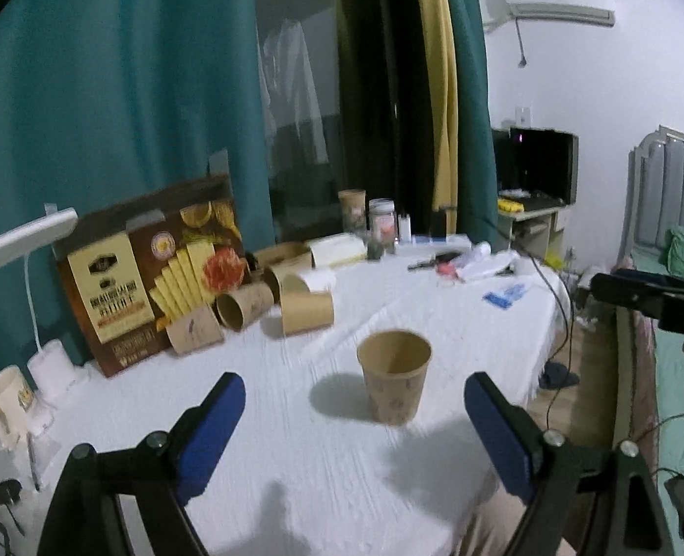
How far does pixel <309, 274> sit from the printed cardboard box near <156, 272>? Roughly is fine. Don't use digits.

twenty-seven centimetres

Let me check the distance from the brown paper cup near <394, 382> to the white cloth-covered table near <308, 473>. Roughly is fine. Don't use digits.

thirteen centimetres

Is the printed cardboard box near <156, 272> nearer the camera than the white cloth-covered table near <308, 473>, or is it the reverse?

the white cloth-covered table

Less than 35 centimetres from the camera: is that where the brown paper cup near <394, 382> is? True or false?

true

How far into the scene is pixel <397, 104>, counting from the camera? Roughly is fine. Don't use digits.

one hundred twelve centimetres

